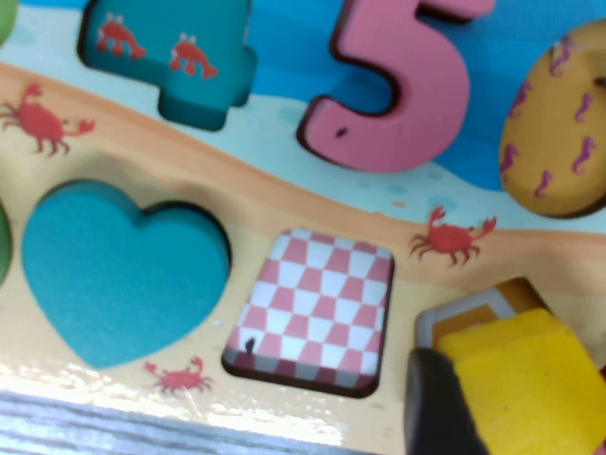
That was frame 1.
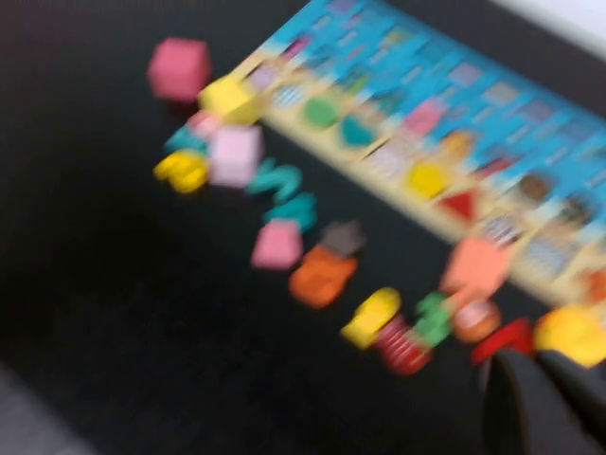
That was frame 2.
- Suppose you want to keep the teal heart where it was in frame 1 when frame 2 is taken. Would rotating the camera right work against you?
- No.
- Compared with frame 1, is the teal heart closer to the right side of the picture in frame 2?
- Yes.
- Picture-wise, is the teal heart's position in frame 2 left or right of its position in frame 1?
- Right.
